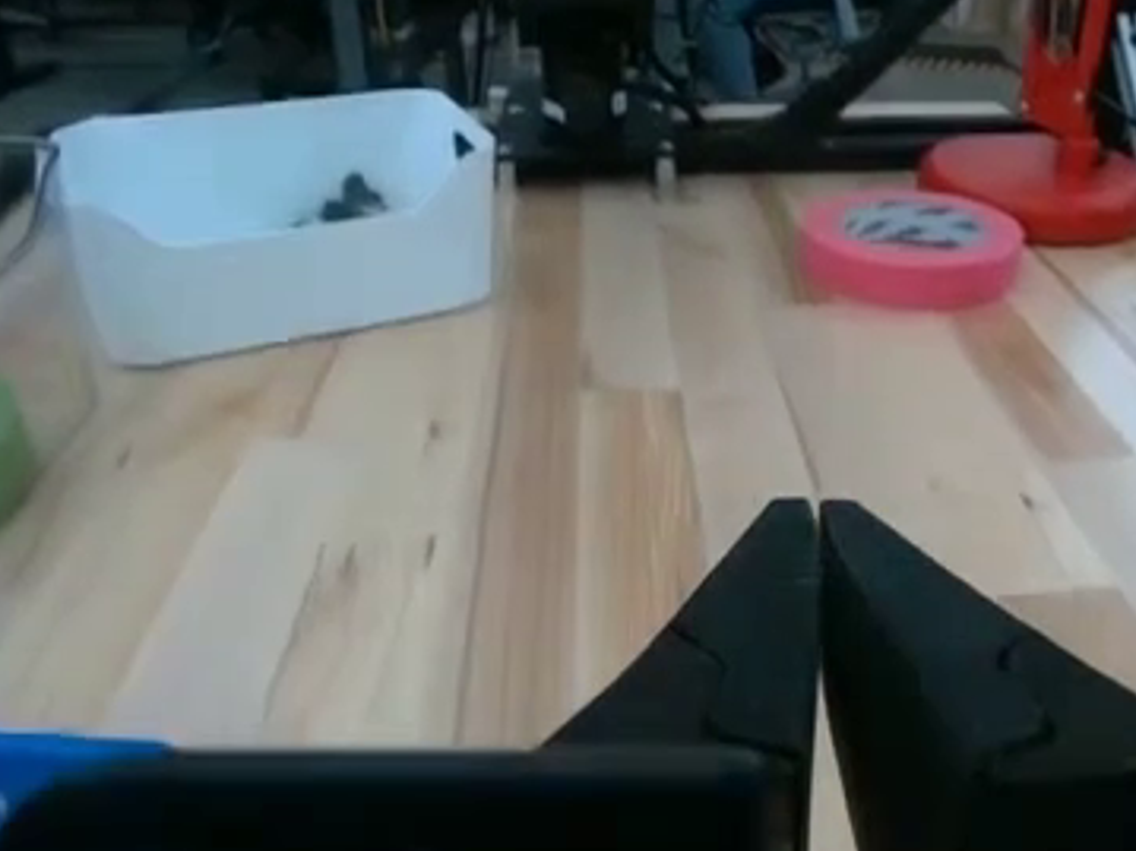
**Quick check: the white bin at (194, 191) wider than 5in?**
yes

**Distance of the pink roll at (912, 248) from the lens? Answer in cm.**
53.7cm, roughly.

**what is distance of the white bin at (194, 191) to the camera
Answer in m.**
That's 0.545m.

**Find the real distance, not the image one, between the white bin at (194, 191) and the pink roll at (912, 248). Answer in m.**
Roughly 0.383m in a straight line.

